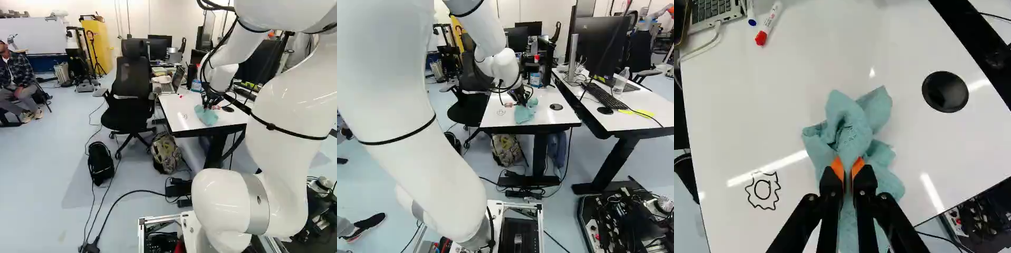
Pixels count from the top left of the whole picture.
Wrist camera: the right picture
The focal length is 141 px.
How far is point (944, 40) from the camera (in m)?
0.302
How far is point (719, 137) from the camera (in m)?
0.272
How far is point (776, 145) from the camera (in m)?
0.264
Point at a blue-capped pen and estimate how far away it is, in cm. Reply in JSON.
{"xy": [751, 8], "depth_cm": 32.3}
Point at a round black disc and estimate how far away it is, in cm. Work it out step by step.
Location: (946, 91)
Endpoints: (928, 75), (962, 108)
Span in the image = sqrt((962 - 928)**2 + (108 - 75)**2) = 47 px
Actual span ~ 9.1 cm
Depth = focal length * actual span / span in the image = 141 * 9.1 / 47 = 27.3 cm
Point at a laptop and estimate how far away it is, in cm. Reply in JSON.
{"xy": [713, 5], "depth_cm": 33.2}
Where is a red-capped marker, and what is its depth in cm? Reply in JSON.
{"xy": [769, 23], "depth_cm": 31.1}
